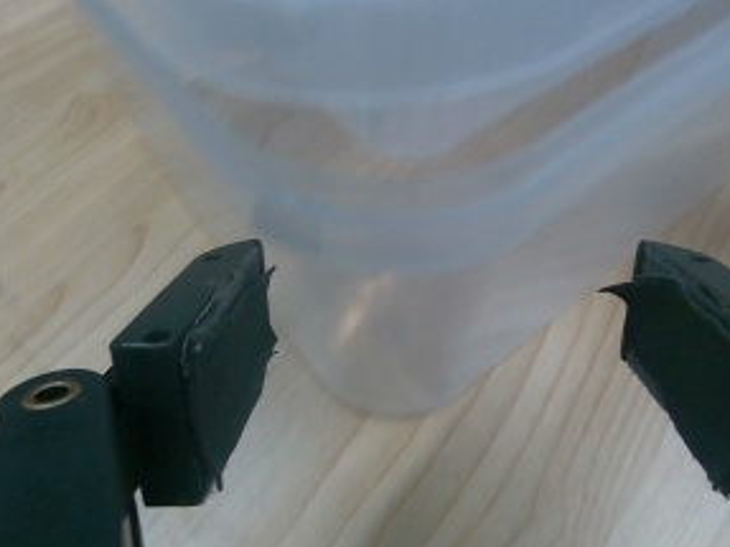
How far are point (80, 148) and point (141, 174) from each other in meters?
0.03

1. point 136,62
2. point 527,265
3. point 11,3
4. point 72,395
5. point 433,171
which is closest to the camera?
point 72,395

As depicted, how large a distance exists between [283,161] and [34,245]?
93mm

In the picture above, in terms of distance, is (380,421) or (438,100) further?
(438,100)

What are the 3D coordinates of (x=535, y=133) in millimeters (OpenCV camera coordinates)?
(69, -56, 218)

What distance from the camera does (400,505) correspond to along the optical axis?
149 mm

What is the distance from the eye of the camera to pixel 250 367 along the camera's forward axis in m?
0.09

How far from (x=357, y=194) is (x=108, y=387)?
0.14 metres

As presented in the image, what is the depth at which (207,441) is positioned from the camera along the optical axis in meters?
0.07

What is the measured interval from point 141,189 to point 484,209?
0.13 m

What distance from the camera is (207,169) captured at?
8.60 inches

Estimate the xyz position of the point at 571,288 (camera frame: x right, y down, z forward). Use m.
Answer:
(0.070, 0.005, 0.182)

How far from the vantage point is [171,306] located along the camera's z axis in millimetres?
81

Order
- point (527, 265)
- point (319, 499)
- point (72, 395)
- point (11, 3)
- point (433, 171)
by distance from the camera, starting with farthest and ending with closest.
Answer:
1. point (11, 3)
2. point (433, 171)
3. point (527, 265)
4. point (319, 499)
5. point (72, 395)

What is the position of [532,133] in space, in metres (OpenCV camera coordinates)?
(0.068, -0.056, 0.218)

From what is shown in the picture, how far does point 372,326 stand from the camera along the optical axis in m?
0.18

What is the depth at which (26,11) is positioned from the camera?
281mm

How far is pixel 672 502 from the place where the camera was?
5.68 inches

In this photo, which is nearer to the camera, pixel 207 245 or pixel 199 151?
pixel 207 245

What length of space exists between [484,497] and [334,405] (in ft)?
0.17

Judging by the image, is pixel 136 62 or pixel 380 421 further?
pixel 136 62

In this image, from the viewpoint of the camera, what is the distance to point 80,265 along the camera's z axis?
0.650 feet

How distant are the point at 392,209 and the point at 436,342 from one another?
0.05m
